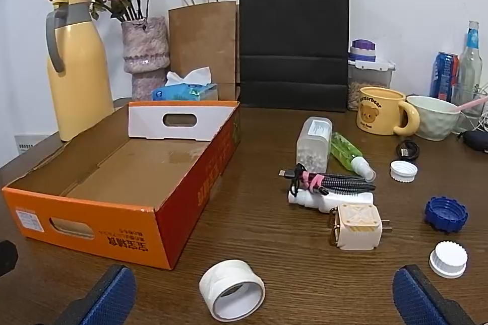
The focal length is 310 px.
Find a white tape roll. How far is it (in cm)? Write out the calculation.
Location: (237, 302)
Opposite edges: (205, 303), (258, 276)
Span in the image = √((258 - 205)² + (303 - 276)²) = 59 px
True span ≈ 4.2 cm
Distance from the camera = focal length · true span / span in the image = 310 · 4.2 / 59 = 22.1 cm
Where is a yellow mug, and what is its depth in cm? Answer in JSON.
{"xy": [380, 109], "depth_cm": 54.3}
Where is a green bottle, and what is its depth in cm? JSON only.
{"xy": [349, 156], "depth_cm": 43.1}
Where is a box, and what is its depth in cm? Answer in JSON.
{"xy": [83, 177], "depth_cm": 41.6}
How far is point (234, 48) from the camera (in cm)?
70.7
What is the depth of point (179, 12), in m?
0.717
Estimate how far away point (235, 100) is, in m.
0.751
